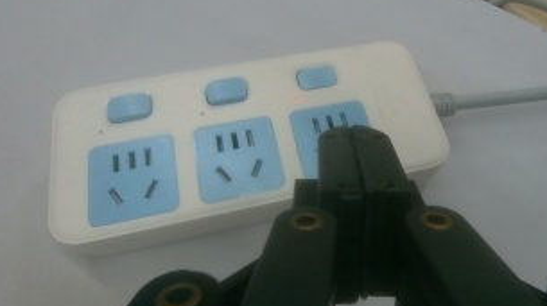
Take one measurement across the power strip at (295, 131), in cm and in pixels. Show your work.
True size ≈ 16.6 cm
Edge pixels: (51, 180), (431, 104)
Apparent size = √((431 - 51)² + (180 - 104)²) = 388 px
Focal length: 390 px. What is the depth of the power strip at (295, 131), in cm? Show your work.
Depth = focal length × true size / apparent size = 390 × 16.6 / 388 = 16.7 cm
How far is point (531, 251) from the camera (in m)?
0.186
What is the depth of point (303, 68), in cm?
18.8
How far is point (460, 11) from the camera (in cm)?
25.5
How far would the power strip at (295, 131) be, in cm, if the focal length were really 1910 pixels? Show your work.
Depth = focal length × true size / apparent size = 1910 × 16.6 / 388 = 81.7 cm
